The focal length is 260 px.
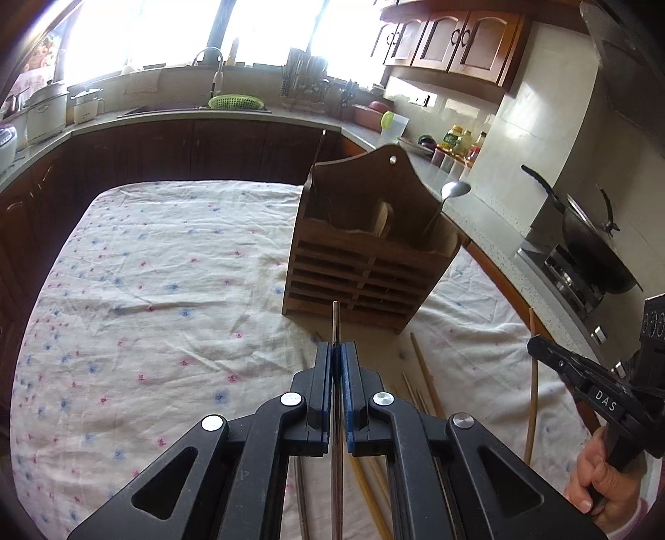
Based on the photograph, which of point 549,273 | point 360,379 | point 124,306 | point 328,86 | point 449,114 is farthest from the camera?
point 328,86

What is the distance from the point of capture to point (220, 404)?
193 millimetres

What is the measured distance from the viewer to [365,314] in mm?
285

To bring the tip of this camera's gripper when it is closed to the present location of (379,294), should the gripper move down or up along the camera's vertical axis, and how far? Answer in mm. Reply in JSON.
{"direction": "up", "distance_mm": 24}

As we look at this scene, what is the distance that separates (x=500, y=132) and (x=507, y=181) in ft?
0.709

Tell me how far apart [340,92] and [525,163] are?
4.406 ft

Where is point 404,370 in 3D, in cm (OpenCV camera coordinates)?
(7.7, 9.8, 27.3)

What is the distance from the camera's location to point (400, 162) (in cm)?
23.0

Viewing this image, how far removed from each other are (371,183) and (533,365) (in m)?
0.236

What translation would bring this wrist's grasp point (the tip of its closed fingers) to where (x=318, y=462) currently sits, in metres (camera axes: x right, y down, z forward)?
(-0.014, 0.117, 0.049)

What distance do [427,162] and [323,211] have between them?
3.523 feet

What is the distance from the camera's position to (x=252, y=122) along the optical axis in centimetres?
102.1

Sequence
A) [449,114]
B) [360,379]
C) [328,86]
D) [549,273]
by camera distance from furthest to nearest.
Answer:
1. [328,86]
2. [449,114]
3. [549,273]
4. [360,379]

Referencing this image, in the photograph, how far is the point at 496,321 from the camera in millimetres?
384

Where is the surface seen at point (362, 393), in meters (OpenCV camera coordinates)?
(0.008, 0.034, 0.074)

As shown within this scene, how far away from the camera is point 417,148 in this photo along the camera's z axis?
1.110 metres

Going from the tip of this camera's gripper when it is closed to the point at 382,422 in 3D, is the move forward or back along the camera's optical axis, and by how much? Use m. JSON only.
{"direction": "back", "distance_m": 0.065}

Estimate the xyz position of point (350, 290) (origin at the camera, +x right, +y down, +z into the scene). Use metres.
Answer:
(0.015, 0.006, 0.260)

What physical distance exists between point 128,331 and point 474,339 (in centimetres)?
44.9

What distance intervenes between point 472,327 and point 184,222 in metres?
0.487

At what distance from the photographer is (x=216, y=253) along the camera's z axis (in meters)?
0.328

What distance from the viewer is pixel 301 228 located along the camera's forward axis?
0.215 meters

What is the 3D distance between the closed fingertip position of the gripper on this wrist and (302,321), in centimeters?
16.1

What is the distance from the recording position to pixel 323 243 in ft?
0.736

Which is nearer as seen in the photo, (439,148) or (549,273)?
(549,273)

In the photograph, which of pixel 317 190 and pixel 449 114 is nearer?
pixel 317 190

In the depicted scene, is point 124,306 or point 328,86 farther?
point 328,86
